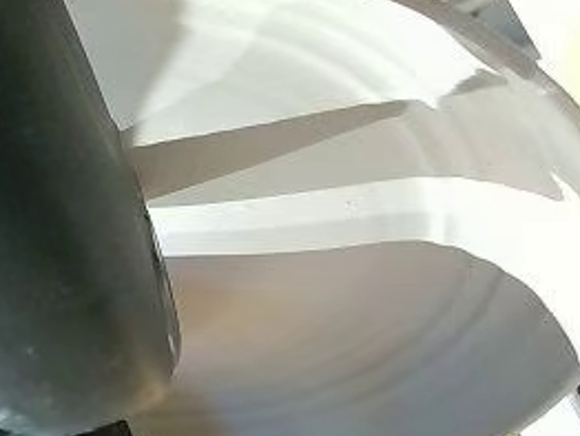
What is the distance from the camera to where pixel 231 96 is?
0.409ft

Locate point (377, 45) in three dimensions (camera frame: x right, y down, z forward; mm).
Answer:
(14, -28, 111)

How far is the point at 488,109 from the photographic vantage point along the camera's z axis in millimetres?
124

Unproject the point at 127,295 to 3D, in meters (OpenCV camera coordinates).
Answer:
(-0.019, 0.009, 0.078)

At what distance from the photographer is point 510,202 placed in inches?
5.65

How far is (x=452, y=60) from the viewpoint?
0.377ft

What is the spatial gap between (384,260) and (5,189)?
0.127m

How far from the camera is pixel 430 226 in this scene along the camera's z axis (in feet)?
0.486

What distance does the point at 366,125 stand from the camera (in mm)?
128

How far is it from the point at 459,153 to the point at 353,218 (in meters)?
0.023

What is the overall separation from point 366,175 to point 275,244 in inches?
0.98

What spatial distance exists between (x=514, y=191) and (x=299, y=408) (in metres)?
0.113

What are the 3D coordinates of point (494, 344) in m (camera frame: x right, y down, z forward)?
(0.051, 0.032, 0.195)

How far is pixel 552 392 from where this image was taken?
19.3cm

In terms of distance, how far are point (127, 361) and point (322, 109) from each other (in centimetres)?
6.2

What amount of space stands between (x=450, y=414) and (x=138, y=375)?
0.141m

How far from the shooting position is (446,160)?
0.446 feet

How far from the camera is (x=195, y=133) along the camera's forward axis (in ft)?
0.427
